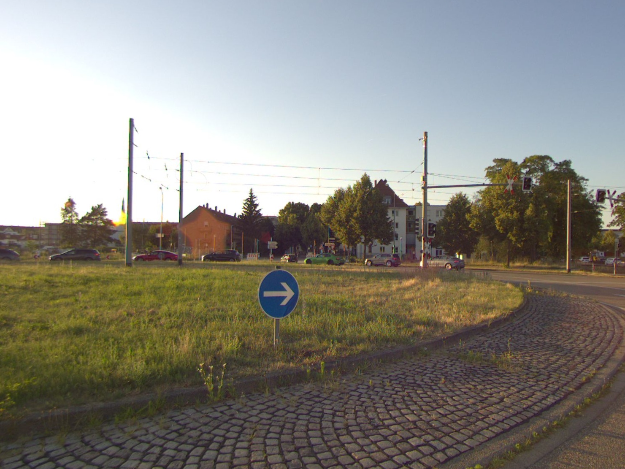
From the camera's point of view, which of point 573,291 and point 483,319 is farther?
point 573,291

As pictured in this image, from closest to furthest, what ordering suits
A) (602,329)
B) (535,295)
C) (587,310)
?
(602,329)
(587,310)
(535,295)

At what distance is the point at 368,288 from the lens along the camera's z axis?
461 inches

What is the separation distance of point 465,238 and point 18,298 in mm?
57747

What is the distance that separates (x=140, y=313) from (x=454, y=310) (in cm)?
583

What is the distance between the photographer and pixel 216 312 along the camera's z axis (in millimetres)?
7226

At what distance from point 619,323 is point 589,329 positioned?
143 centimetres

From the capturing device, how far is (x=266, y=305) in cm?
518

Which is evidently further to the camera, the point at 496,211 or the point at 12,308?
the point at 496,211

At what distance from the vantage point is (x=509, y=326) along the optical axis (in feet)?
24.4

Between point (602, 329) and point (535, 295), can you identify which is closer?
point (602, 329)

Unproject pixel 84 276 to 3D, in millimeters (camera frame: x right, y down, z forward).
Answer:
(-6653, 1196, 12351)

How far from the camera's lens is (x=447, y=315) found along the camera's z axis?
7.41 meters

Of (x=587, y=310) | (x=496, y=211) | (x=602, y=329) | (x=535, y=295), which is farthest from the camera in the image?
(x=496, y=211)

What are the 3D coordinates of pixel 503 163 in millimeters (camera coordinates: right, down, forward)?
(21382, -7642, 46061)

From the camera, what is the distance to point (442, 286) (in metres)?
13.7

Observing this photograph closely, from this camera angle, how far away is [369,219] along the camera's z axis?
55.8m

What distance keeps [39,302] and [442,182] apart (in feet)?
76.3

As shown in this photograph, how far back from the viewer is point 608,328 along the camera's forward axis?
7507 millimetres

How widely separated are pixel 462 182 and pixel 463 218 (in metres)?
33.8

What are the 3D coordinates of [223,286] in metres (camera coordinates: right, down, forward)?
(-2.36, 1.31, 11.07)

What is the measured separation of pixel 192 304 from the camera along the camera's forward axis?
25.5 ft

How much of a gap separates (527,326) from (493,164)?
50177 mm
